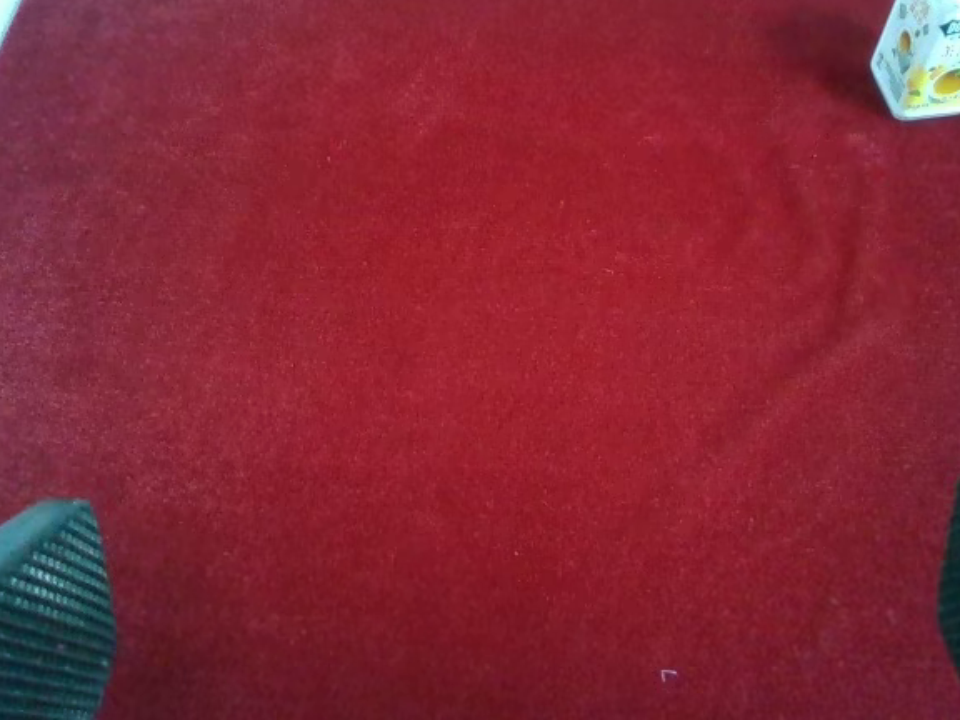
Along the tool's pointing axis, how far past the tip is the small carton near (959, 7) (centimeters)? 34.9 cm
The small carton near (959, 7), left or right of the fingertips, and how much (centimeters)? Right 19.7 cm
